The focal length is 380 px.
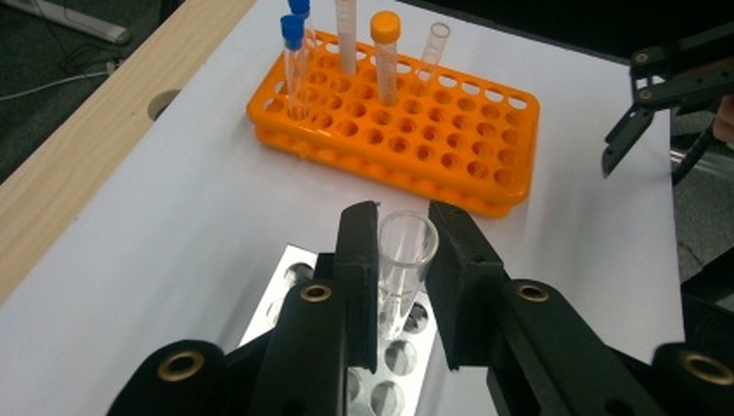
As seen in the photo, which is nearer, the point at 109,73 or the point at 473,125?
the point at 473,125

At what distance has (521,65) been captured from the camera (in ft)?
1.432

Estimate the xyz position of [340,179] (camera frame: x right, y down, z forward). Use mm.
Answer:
(-25, -27, 346)

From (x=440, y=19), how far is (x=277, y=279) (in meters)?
0.392

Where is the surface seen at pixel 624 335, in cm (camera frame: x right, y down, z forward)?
(20.6, 10.2, 29.9)

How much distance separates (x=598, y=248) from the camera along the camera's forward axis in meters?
0.334

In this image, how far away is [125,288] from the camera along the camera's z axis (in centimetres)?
28.5

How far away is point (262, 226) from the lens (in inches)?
12.53

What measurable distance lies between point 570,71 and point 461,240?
445 millimetres

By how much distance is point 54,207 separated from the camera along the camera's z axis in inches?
13.12

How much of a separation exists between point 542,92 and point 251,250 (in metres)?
0.351

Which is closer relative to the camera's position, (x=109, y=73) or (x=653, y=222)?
(x=653, y=222)

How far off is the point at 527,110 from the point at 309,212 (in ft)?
0.711

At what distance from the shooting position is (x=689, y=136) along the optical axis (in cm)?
122.7

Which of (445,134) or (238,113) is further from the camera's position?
(238,113)

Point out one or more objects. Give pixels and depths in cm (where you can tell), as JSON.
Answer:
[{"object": "clear tube", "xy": [402, 260]}, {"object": "orange cap", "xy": [386, 30], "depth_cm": 25.6}]

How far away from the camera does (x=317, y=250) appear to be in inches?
12.28

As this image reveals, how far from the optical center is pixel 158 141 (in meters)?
0.350
